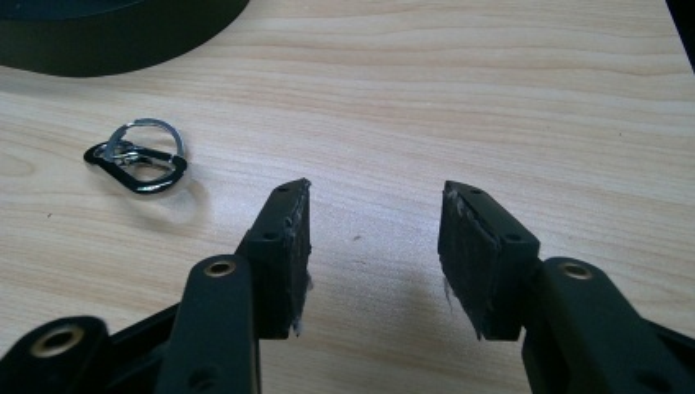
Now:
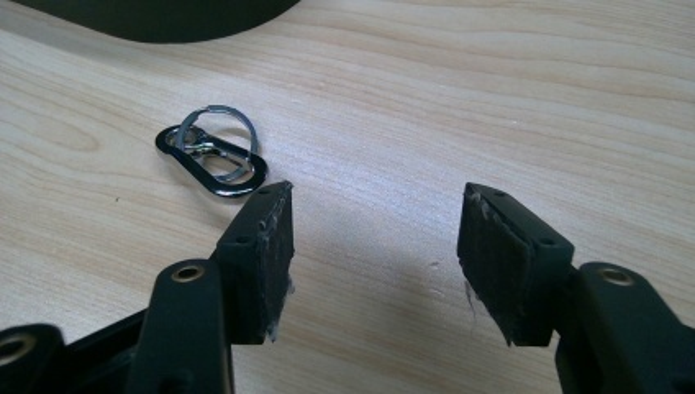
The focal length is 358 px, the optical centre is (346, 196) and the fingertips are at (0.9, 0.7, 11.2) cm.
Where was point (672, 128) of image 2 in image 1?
[578, 92]
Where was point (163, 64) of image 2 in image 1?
[98, 93]
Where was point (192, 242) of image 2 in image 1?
[121, 245]
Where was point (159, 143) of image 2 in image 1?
[87, 157]
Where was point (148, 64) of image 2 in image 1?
[85, 95]
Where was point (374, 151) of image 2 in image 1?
[295, 144]
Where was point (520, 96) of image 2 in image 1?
[433, 81]
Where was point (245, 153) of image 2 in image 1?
[168, 156]
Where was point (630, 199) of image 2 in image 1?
[544, 158]
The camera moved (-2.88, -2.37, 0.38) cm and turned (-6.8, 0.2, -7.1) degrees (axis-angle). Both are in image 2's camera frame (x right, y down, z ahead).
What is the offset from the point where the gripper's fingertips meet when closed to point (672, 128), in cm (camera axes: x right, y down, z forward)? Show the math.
Match in image 1: (578, 92)
Lens distortion: small
Without the rotation = (578, 92) rotated by (6.8, -0.2, 7.1) degrees = (599, 76)
Disparity in x = 599 - 672 = -73 px
Pixels from centre = 599 - 346 = 253 px
Depth = (focal length × move right - pixels from centre × move ahead) / disparity = (358 × (-2.88) - 253 × 0.38) / (-73) = (-1031.04 - 96.14) / (-73) = -1127.18 / (-73) = 15.4 cm
Right of the camera ≈ 14.2 cm
Down from the camera ≈ -3.0 cm
Offset = (right, down, depth) - fingertips = (14.2, -3.0, 15.4) - (0.9, 0.7, 11.2) = (13.3, -3.7, 4.2) cm
Between the fingers? no
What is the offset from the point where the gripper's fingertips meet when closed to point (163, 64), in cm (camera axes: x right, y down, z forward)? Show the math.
Match in image 1: (98, 93)
Lens distortion: small
Without the rotation = (98, 93) rotated by (6.8, -0.2, 7.1) degrees = (102, 13)
Disparity in x = 102 - 163 = -61 px
Pixels from centre = 102 - 346 = -244 px
Depth = (focal length × move right - pixels from centre × move ahead) / disparity = (358 × (-2.88) - (-244) × 0.38) / (-61) = (-1031.04 - (-92.72)) / (-61) = -938.32 / (-61) = 15.4 cm
Right of the camera = (x - centre x) × depth / focal length = (163 - 346) × 15.4 / 358 = -7.9 cm
Down from the camera = (y - centre y) × depth / focal length = (64 - 196) × 15.4 / 358 = -5.7 cm
Offset = (right, down, depth) - fingertips = (-7.9, -5.7, 15.4) - (0.9, 0.7, 11.2) = (-8.8, -6.4, 4.2) cm
Between the fingers? no
